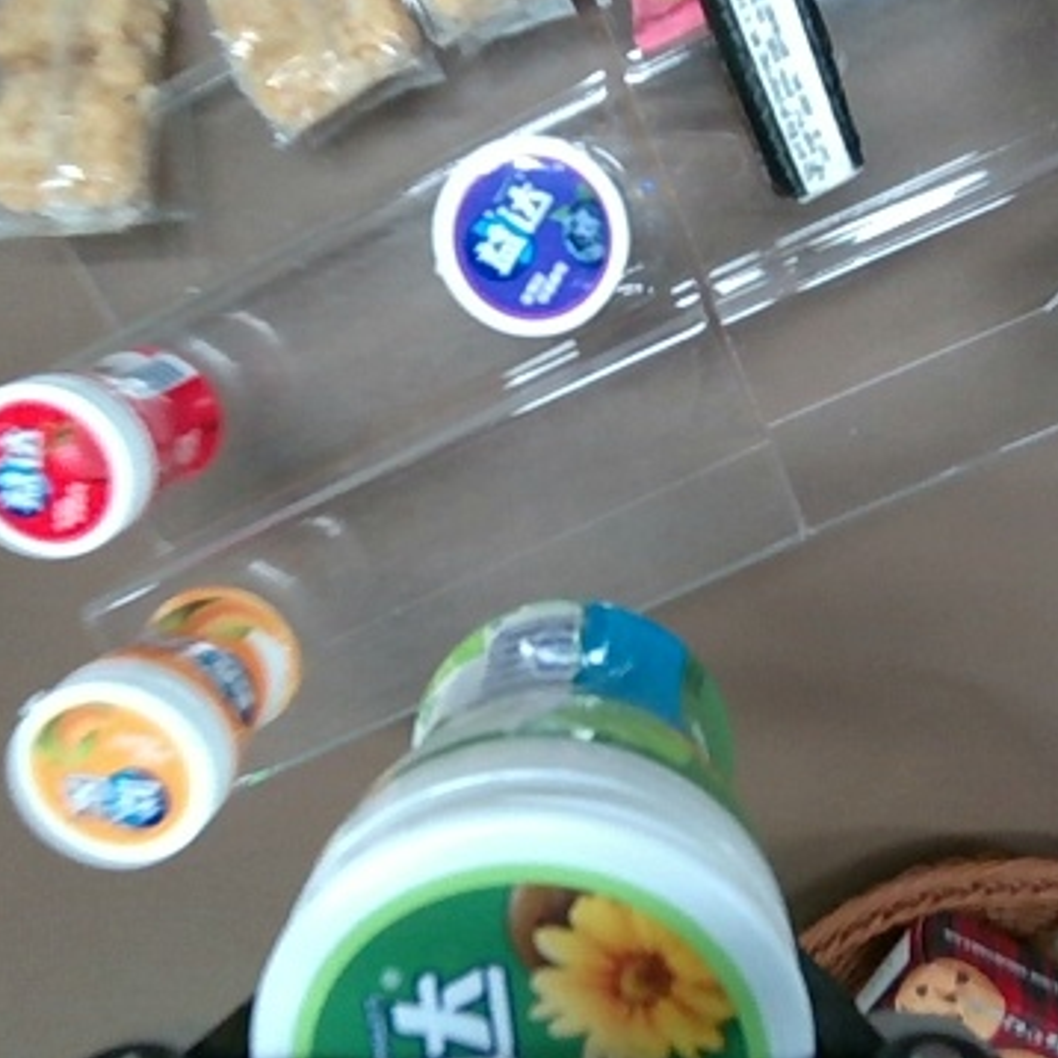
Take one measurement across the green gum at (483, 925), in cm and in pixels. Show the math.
Real size ≈ 5.0 cm
Endpoints: (285, 925), (790, 925)
Size in pixels = 790 - 285 = 505 px
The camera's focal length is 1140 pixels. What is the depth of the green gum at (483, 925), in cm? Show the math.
Distance = focal length · real size / size in pixels = 1140 · 5.0 / 505 = 11.3 cm
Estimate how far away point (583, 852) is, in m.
0.107
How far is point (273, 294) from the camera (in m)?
0.490
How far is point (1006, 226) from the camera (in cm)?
47.2
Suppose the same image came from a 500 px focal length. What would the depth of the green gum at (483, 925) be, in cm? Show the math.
Distance = focal length · real size / size in pixels = 500 · 5.0 / 505 = 5.0 cm
